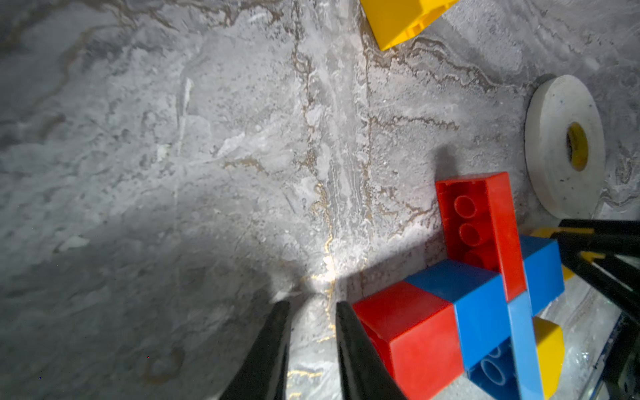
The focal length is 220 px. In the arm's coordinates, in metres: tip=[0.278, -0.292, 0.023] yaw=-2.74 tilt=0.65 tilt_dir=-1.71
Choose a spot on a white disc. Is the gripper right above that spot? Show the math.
White disc: at (567, 179)
Spot straight below the gripper: (303, 302)
Error right in the image ~ 0.236 m
Error up in the image ~ 0.065 m
Image right, in the arm's axes = (cos(yaw), sin(yaw)) = (cos(-2.74), sin(-2.74)) = (-0.920, -0.391)
Image up, in the arm's axes = (-sin(yaw), cos(yaw)) = (0.391, -0.920)
Move = error right * image right + error up * image up = 0.236 * (-0.920, -0.391) + 0.065 * (0.391, -0.920) = (-0.192, -0.152) m
Goal = tip + move = (0.278, -0.292) + (-0.192, -0.152) = (0.086, -0.444) m
Length of the move = sqrt((-0.192)**2 + (-0.152)**2) = 0.245 m
Lined up (within 0.02 m)? 0.245 >= 0.02, so no
